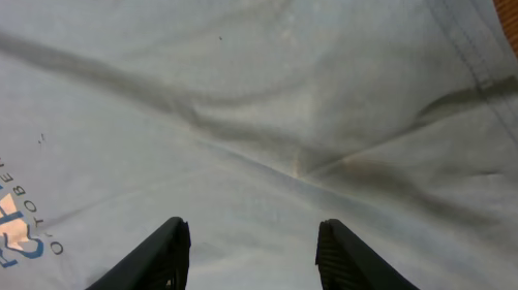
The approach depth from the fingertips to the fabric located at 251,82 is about 123 mm.
